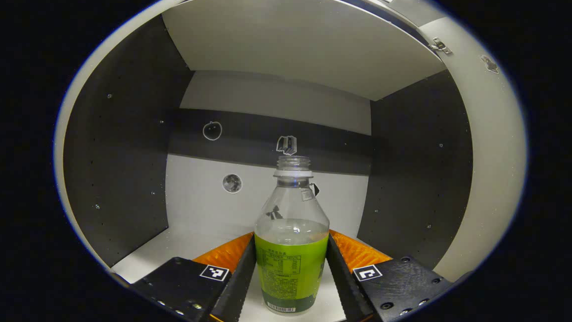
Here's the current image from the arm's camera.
What's the camera's distance to the spot at pixel x=380, y=107 in mm? Just the number.
Answer:
330
Tell me the distance between the camera and the spot at pixel x=325, y=60. (in mm) Just the number.
Answer:
230
What is the distance between the camera and the spot at pixel x=319, y=207 in mm? Just the number.
Answer:
126
Give me the depth of the spot at pixel x=370, y=173. (in mm) Just the number.
Answer:
355
Give me the range from the camera to the spot at pixel x=352, y=267. (in mm) Just the number.
Answer:
72
Please compute the straight-line distance between the spot at pixel x=170, y=120 and the spot at pixel x=282, y=99. (in mm) Just the number.
Answer:
239
What is the Euclidean distance between the spot at pixel x=319, y=207 and the spot at pixel x=370, y=173 in mm? Just the number.
Answer:
290
Camera distance of the spot at pixel x=282, y=99 in mm? Just the number.
Answer:
313
